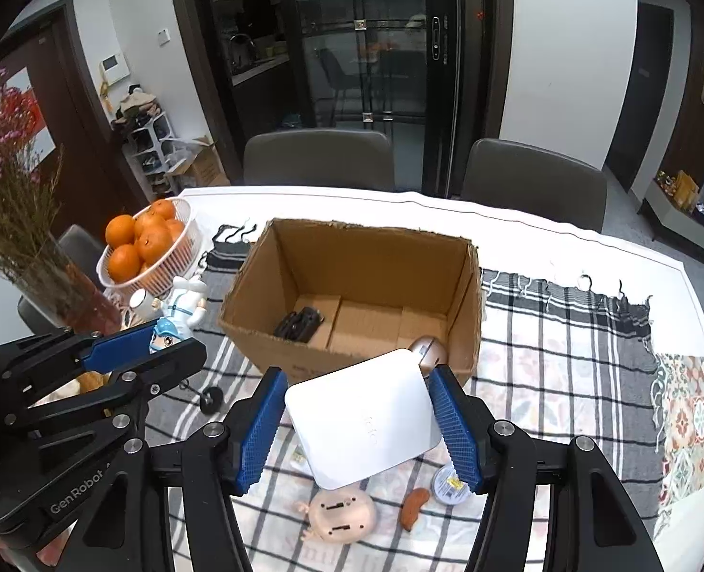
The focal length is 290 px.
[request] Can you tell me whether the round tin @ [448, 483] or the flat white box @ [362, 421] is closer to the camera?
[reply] flat white box
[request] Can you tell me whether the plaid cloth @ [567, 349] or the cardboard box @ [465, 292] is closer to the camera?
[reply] cardboard box
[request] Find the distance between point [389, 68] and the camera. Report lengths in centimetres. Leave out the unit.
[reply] 109.9
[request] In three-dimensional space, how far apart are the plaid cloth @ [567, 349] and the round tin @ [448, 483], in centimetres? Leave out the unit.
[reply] 26.4
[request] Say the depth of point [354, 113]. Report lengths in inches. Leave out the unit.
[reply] 53.2
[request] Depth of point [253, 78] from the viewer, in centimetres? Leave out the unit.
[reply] 156.6
